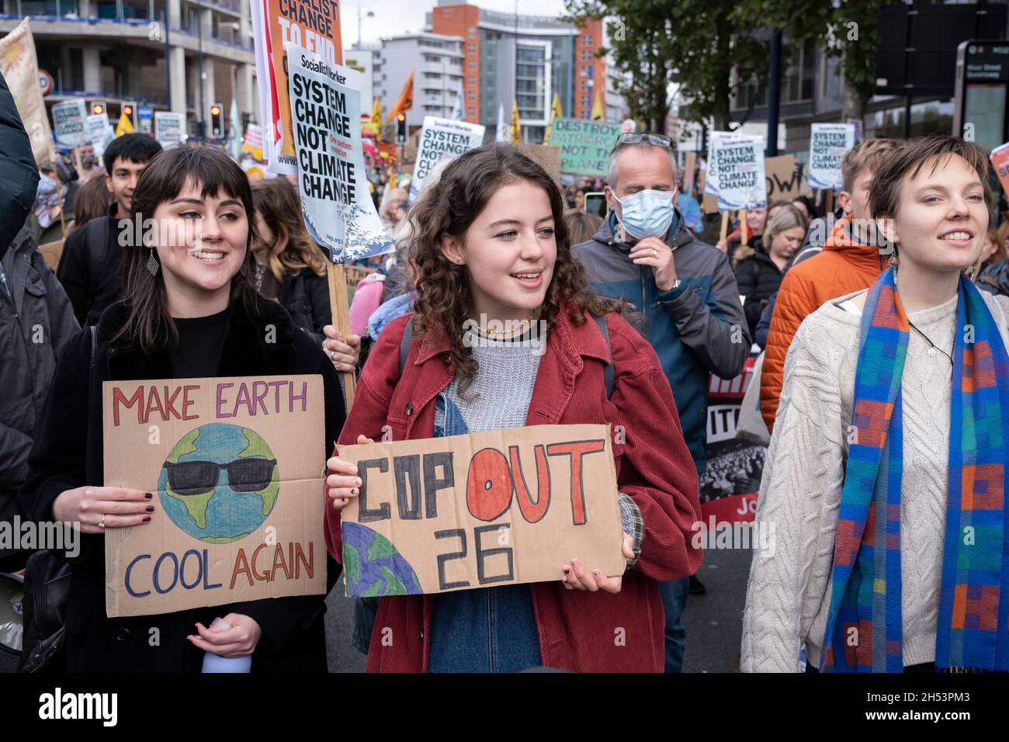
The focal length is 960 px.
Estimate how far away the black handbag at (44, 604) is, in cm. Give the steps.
Endpoints: (48, 550), (37, 673)
True span ≈ 34.7 cm
Span in pixels = sqrt((48 - 37)^2 + (673 - 550)^2) = 123 px
Distance from the camera = focal length * true span / span in pixels = 960 * 34.7 / 123 = 270.8 cm
